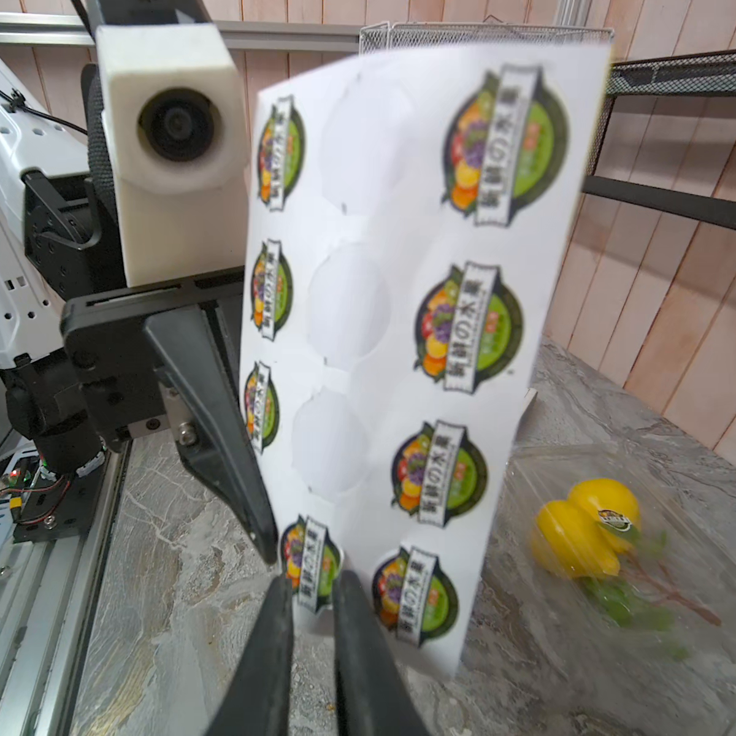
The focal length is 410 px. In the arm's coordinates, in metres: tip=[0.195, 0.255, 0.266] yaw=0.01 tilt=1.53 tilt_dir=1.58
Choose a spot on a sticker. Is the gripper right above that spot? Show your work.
Sticker: at (506, 134)
Spot straight below the gripper: (319, 608)
Gap right in the picture ≈ 0.027 m
Gap up in the picture ≈ 0.010 m
Picture right, in the arm's axes = (cos(yaw), sin(yaw)) = (cos(0.01), sin(0.01)) = (1.000, 0.010)
Picture up, in the arm's axes = (-sin(yaw), cos(yaw)) = (-0.010, 1.000)
Move = gap right × picture right + gap up × picture up = 0.027 × (1.000, 0.010) + 0.010 × (-0.010, 1.000) = (0.027, 0.010) m
Goal = tip + move = (0.195, 0.255) + (0.027, 0.010) = (0.222, 0.265) m
Distance to move = √(0.027² + 0.010²) = 0.029 m
Lined up (within 0.02 m)? 0.029 ≥ 0.02, so no
